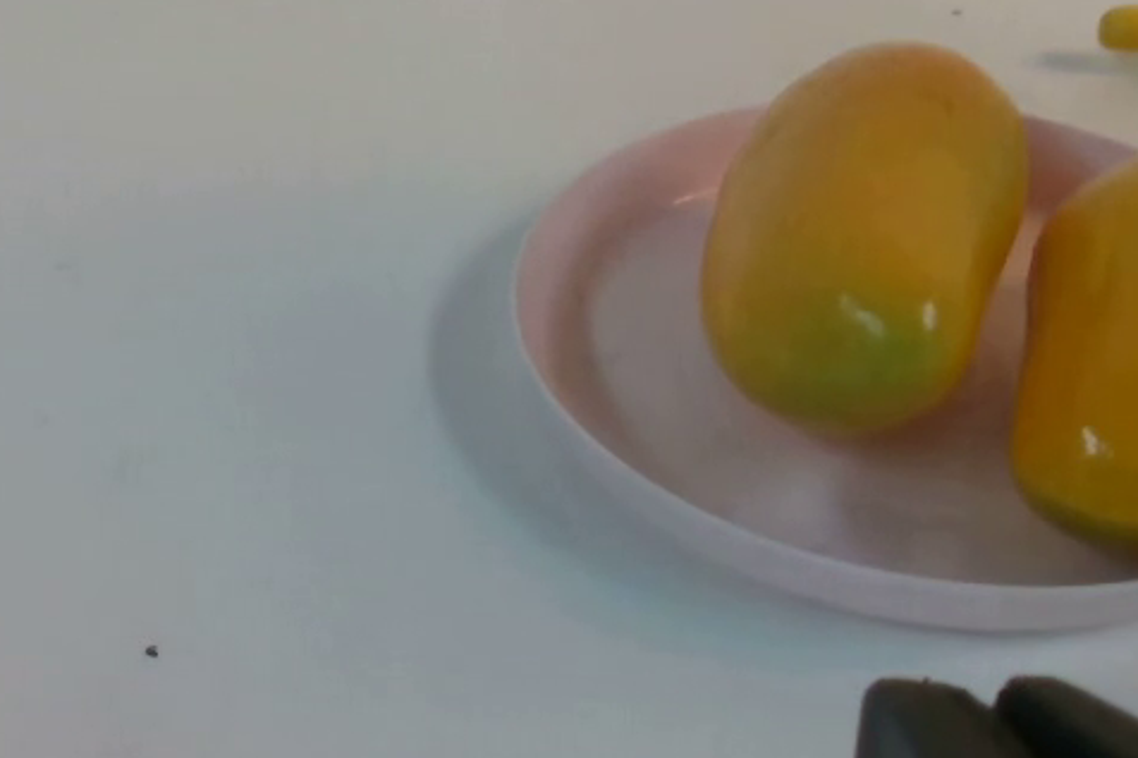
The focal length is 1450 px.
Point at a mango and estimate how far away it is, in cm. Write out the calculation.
Location: (869, 211)
Endpoints: (722, 181), (996, 281)
Apparent size = √((996 - 722)² + (281 - 181)²) = 292 px
True size ≈ 6.3 cm
Depth = focal length × true size / apparent size = 1450 × 6.3 / 292 = 31.3 cm
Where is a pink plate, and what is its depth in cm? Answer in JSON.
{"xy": [912, 524], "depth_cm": 30.6}
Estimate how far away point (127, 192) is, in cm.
41.9
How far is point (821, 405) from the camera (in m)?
0.293
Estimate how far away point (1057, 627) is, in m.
0.272
